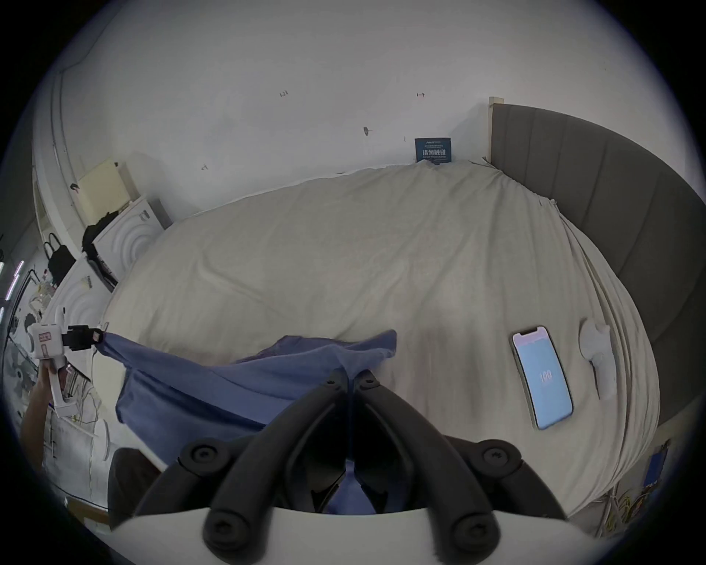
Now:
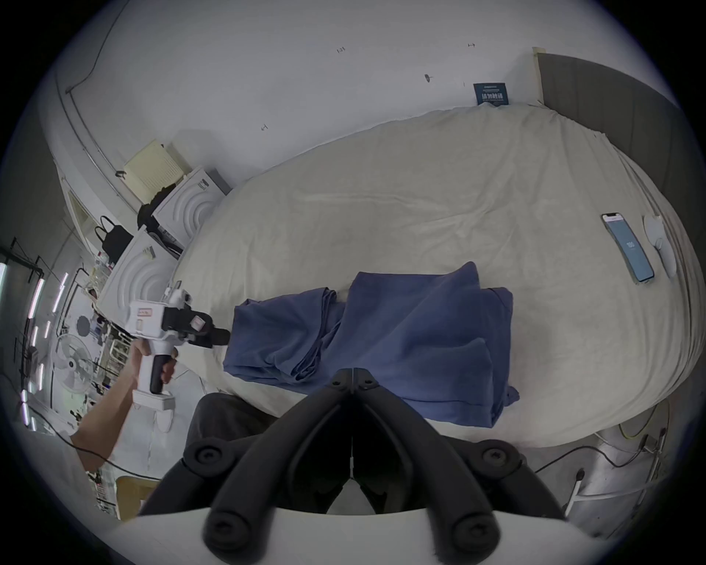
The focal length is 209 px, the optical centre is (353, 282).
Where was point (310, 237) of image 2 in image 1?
[193, 325]
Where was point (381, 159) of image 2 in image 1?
[280, 234]
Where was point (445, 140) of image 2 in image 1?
[351, 215]
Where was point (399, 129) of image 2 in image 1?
[318, 191]
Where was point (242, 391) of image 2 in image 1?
[145, 452]
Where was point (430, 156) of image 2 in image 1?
[323, 239]
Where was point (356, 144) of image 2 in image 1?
[273, 206]
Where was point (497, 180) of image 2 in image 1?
[379, 285]
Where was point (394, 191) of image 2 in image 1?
[270, 286]
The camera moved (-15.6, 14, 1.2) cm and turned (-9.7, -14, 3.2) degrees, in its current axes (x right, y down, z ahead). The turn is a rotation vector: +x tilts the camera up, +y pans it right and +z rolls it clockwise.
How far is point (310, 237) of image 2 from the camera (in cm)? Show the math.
Same point in image 1: (193, 325)
Lens distortion: too large to triangulate
Depth by eye ≈ 44.2 cm
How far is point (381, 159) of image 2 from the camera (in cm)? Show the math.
Same point in image 1: (280, 234)
Lens distortion: too large to triangulate
Depth by eye ≈ 53.1 cm
